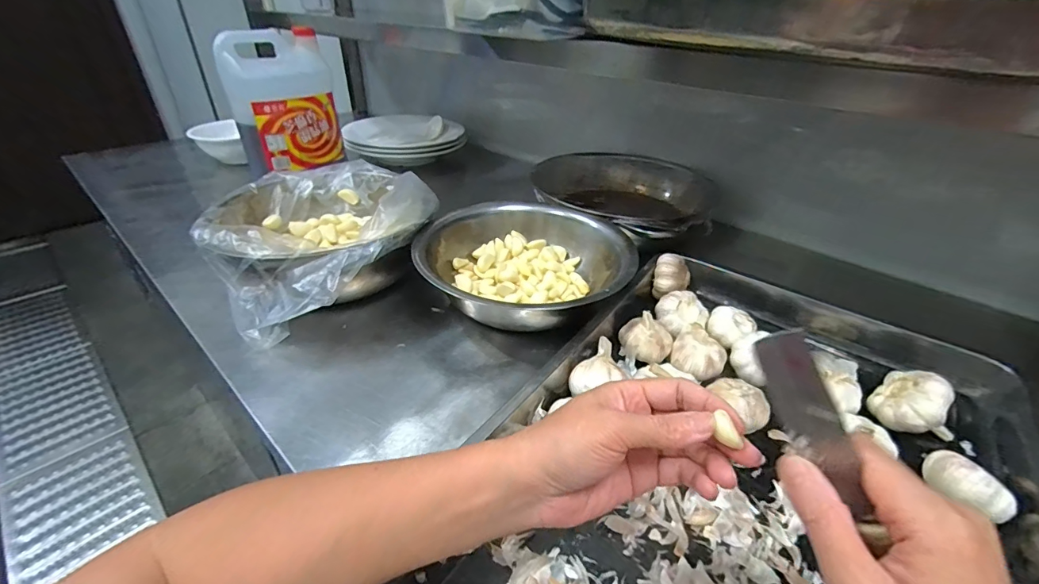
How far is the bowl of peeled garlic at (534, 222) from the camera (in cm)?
57.8
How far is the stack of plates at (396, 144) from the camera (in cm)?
113.1
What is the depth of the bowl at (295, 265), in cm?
60.1
